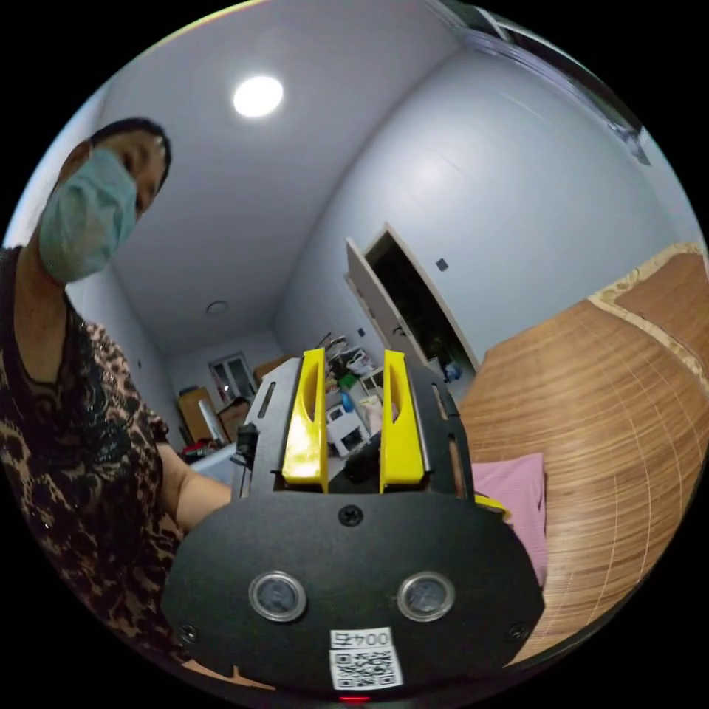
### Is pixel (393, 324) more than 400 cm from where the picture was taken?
nope

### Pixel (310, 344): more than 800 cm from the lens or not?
nope

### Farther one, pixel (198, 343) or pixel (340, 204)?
Pixel (198, 343), by depth.

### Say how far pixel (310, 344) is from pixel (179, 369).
They're about 381 cm apart.

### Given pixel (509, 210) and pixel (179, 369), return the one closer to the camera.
Pixel (509, 210) is the nearer one.

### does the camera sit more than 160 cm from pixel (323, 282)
yep

